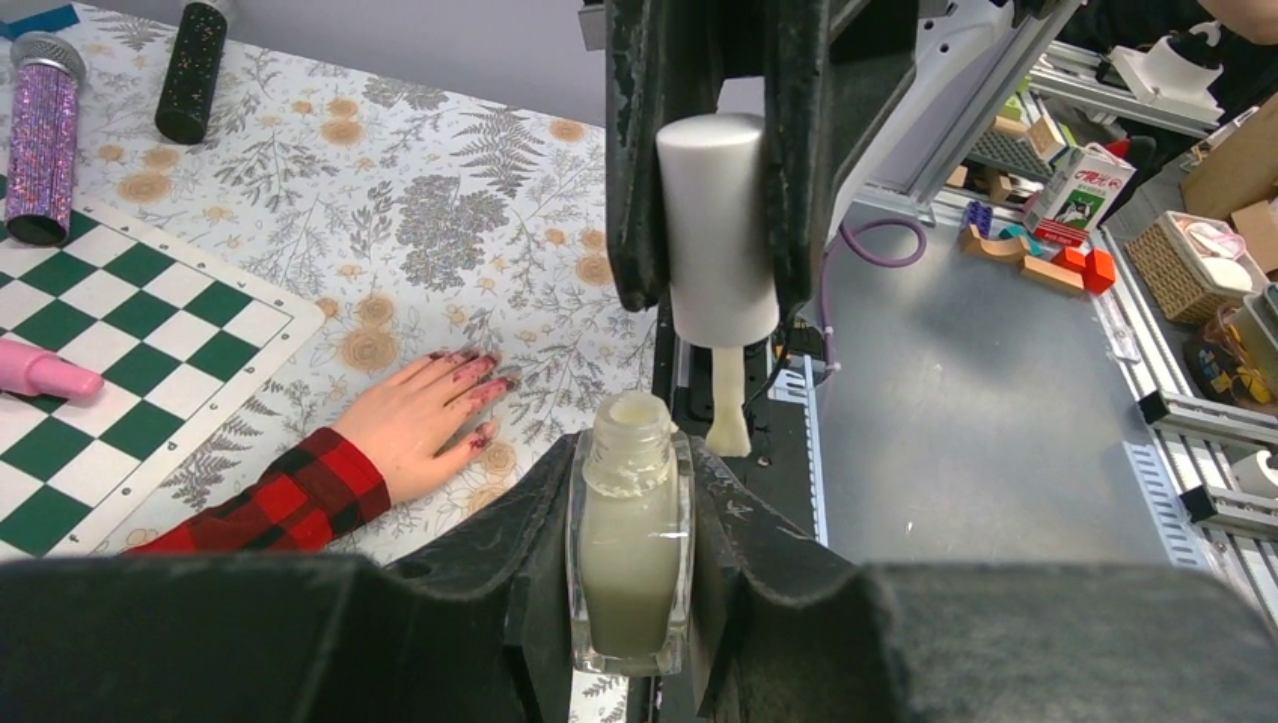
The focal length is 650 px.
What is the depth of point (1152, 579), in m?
0.03
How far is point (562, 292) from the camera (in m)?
0.60
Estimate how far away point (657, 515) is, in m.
0.10
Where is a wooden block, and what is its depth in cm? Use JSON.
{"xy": [1045, 271], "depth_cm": 77.0}
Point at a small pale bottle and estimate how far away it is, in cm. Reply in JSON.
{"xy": [632, 466], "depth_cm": 10.3}
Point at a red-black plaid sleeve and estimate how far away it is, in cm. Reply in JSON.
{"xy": [317, 496], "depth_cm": 39.7}
